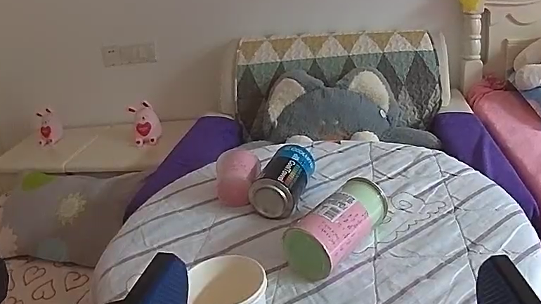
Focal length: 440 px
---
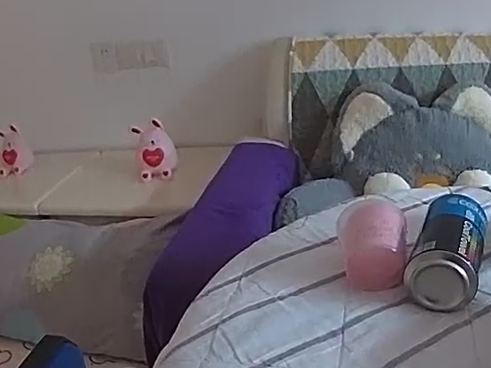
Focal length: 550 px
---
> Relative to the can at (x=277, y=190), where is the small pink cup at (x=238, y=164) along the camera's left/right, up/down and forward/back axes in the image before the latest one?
left by 6.3 cm, up by 3.1 cm and forward by 5.8 cm
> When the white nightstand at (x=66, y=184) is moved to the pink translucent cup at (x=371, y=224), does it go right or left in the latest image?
right
